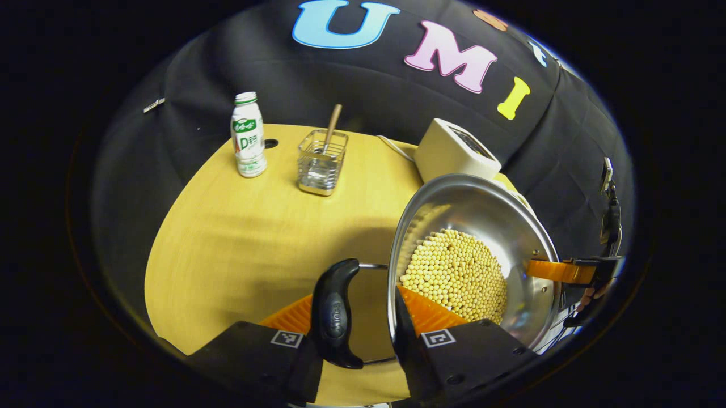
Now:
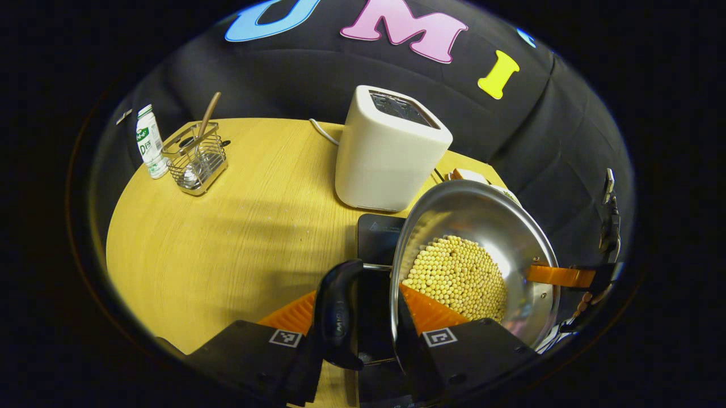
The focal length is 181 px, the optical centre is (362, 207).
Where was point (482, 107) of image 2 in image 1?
[499, 127]
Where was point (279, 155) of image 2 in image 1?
[377, 166]
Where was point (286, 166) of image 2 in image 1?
[388, 176]
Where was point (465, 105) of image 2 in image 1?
[486, 127]
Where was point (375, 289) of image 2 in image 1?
hidden
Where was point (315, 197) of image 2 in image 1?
hidden
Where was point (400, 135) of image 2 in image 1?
[482, 166]
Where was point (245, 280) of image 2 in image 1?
hidden
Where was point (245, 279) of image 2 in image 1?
hidden
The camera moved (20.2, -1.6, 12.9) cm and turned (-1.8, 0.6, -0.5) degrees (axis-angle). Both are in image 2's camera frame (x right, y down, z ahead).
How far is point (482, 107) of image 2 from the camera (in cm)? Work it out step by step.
Match in image 1: (499, 127)
Lens distortion: too large to triangulate
Depth ~ 48.3 cm
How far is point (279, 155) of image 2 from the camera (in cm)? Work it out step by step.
Match in image 1: (377, 166)
Lens distortion: too large to triangulate
Depth ~ 32.4 cm
